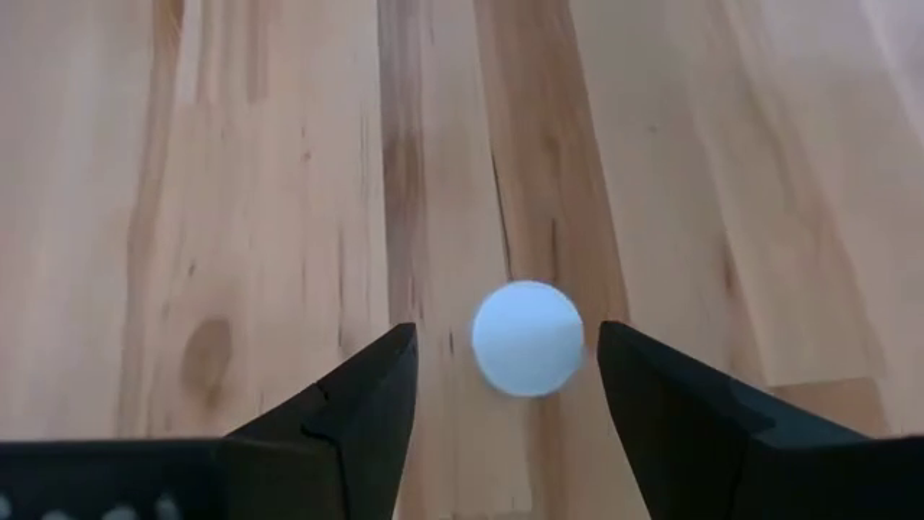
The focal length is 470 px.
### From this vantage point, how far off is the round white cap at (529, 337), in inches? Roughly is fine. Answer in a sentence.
Looking through the camera, the round white cap at (529, 337) is about 4 inches away.

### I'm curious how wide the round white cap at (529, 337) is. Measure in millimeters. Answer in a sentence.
Side to side, the width of the round white cap at (529, 337) is about 26 millimeters.

